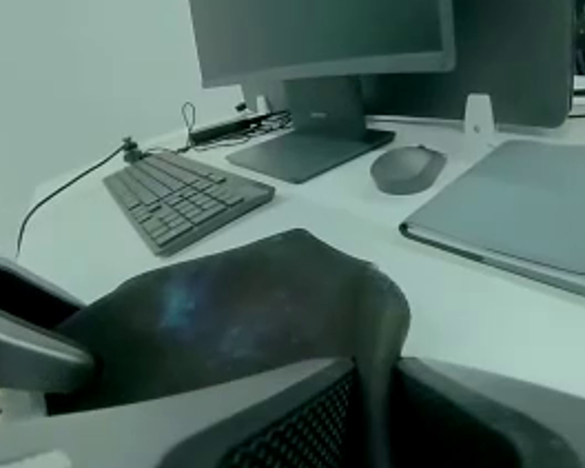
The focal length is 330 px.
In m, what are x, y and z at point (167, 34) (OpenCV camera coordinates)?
(-0.406, -0.586, 0.917)

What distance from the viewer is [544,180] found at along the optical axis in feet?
0.757

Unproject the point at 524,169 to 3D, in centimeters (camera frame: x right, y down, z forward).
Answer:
(21.4, -5.8, 25.7)

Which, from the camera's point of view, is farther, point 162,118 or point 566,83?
point 162,118

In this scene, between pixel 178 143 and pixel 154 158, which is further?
pixel 178 143

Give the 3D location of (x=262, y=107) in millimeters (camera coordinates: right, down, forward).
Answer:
(-85, -320, 829)

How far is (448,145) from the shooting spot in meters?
0.389

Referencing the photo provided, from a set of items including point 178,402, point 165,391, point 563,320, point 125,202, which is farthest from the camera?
point 125,202

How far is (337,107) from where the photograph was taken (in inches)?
17.65

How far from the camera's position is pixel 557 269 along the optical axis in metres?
0.155

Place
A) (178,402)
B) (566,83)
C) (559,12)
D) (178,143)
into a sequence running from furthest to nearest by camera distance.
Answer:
(178,143), (566,83), (559,12), (178,402)

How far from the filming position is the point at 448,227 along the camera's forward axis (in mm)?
221

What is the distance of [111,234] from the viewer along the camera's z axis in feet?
1.281

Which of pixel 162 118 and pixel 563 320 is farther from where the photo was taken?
pixel 162 118

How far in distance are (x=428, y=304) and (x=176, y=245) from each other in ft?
0.738

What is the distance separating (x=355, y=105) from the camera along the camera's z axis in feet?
1.379

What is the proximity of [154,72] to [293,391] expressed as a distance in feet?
3.554

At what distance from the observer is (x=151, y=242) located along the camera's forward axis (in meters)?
0.320

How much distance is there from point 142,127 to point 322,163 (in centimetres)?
78.4

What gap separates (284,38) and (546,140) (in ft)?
1.184

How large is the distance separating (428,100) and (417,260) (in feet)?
1.153

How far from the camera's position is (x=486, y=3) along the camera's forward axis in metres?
0.307
